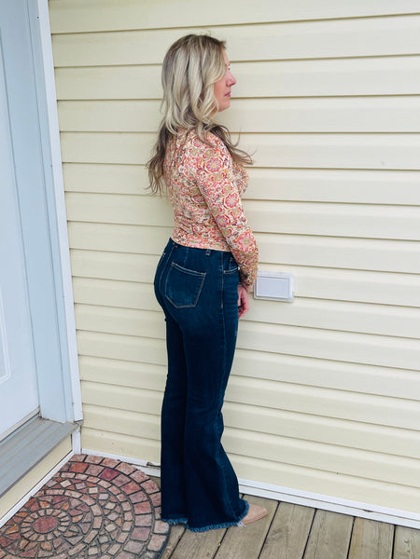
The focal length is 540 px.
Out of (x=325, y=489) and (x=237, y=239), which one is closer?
(x=237, y=239)

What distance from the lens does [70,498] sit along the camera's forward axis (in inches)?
97.3

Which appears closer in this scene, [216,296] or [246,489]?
[216,296]

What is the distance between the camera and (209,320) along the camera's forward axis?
200cm

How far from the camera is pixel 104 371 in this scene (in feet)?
8.78

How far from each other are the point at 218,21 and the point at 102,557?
215 centimetres

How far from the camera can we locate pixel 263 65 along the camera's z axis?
2.07 m

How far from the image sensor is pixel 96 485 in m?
2.56

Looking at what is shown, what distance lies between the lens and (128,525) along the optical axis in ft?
7.57

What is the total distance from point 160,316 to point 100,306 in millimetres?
317

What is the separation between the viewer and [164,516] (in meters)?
2.34

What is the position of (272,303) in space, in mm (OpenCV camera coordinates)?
(264, 101, 2303)

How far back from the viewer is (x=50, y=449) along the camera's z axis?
8.21ft

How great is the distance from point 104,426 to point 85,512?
46cm

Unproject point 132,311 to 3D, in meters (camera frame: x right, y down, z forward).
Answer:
(-0.37, 0.15, 2.55)

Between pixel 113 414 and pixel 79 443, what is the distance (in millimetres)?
266

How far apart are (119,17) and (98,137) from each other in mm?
492

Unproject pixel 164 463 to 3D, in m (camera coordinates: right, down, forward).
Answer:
(-0.20, 0.80, 2.36)

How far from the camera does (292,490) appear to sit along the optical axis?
247cm

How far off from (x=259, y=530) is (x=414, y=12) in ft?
6.90
